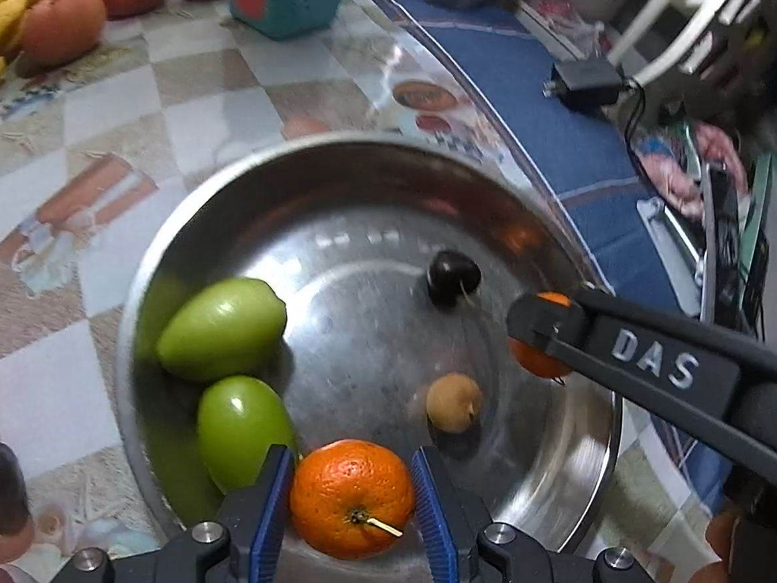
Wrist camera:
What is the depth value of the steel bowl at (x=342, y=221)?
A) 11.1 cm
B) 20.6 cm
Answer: B
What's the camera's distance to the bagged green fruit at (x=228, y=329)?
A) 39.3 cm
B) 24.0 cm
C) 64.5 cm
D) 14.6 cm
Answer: D
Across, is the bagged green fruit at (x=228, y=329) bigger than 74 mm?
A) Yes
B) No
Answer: B
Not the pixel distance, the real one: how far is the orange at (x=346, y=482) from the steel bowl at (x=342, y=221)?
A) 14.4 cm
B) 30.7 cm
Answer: A
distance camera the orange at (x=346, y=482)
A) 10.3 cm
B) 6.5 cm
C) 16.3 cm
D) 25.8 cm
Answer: A
